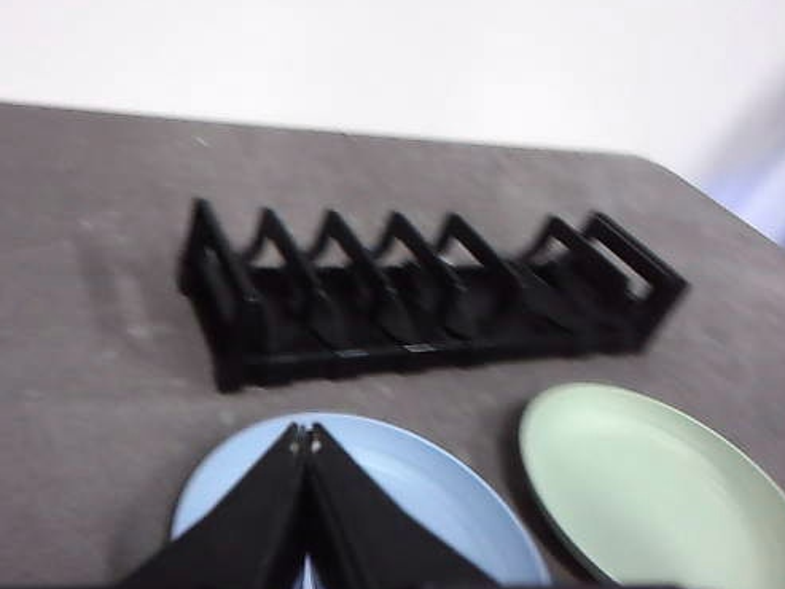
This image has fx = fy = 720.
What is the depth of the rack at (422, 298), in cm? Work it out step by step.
Real size ≈ 40.4 cm
Edge pixels: (184, 295), (670, 310)
Size in pixels = √((670 − 184)² + (310 − 295)²) = 486 px
Depth = focal length × real size ÷ size in pixels = 720 × 40.4 ÷ 486 = 59.9 cm
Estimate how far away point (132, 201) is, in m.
0.619
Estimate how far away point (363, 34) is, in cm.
78.9
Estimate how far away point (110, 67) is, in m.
0.712
